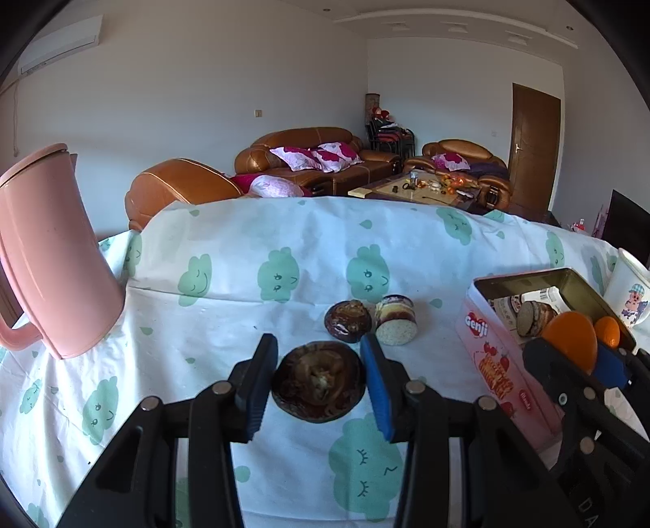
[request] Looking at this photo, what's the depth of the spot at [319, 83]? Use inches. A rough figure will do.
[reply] around 106 in
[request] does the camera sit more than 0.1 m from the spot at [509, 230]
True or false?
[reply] true
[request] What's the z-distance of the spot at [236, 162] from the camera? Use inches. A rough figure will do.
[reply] around 91 in
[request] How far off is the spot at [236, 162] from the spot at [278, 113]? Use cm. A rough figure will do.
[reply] around 86 cm
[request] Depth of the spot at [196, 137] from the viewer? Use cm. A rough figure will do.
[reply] around 188 cm
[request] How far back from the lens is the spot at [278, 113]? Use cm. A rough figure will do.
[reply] around 247 cm
